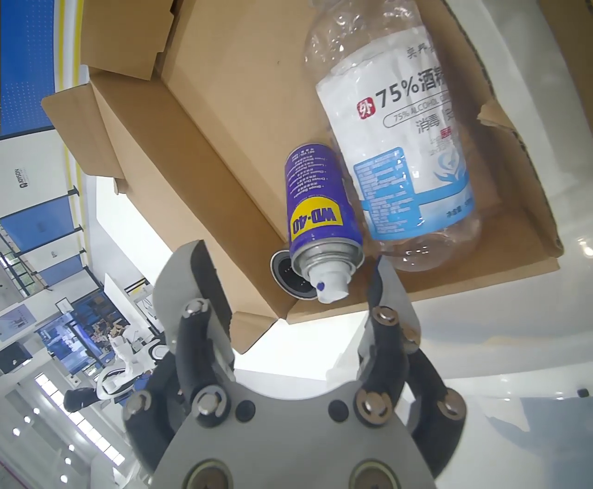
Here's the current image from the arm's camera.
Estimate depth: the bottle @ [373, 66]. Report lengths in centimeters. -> The camera is 9.4cm from the bottle @ [373, 66].
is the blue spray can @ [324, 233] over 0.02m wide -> yes
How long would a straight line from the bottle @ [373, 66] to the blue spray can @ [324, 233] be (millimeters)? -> Roughly 80mm.
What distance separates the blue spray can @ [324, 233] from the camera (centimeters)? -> It's roughly 12.6cm from the lens.
